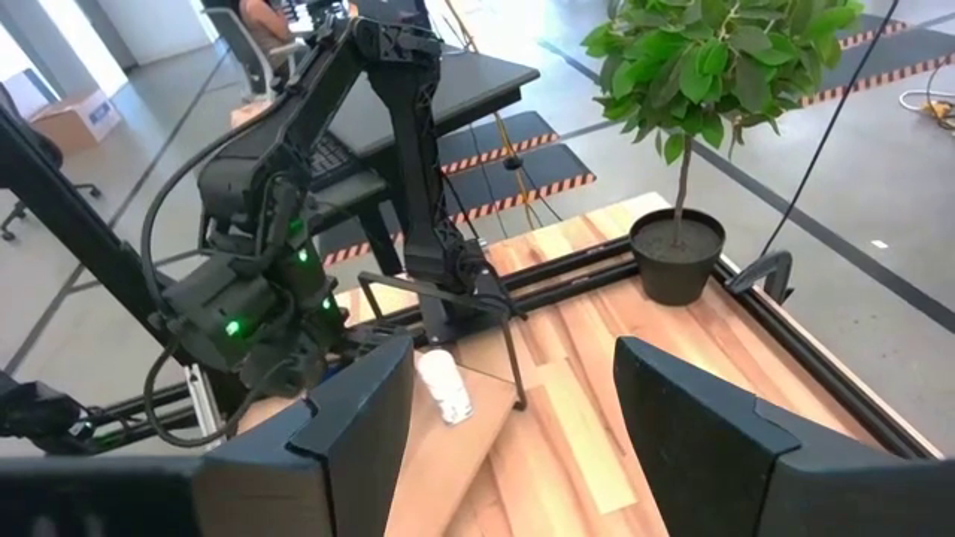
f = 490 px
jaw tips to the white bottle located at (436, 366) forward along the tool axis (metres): 0.359
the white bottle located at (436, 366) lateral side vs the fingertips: left
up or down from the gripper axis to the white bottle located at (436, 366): down
